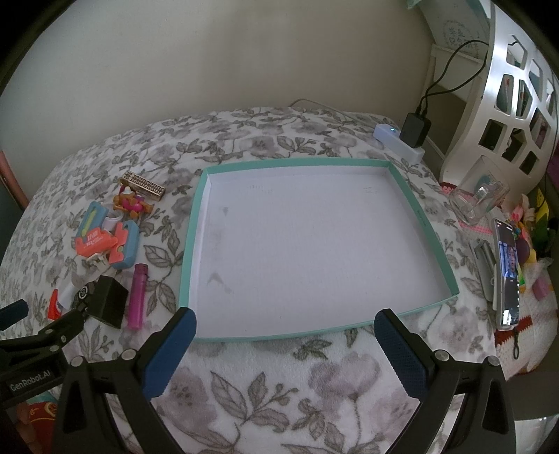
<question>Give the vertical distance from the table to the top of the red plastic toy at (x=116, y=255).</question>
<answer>19 millimeters</answer>
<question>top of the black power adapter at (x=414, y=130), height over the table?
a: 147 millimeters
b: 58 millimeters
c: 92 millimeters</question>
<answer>c</answer>
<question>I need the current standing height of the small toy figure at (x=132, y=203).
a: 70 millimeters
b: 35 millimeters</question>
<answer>b</answer>
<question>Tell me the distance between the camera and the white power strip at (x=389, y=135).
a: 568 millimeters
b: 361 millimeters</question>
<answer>b</answer>
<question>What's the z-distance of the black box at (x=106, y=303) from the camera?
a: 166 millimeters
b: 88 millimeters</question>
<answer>a</answer>
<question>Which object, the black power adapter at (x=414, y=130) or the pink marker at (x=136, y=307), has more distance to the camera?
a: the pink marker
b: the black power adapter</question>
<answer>b</answer>
